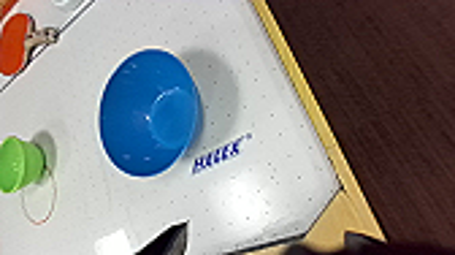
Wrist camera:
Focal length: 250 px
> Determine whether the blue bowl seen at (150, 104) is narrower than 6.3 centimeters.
No
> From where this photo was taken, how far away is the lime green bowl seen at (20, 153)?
48.4 centimeters
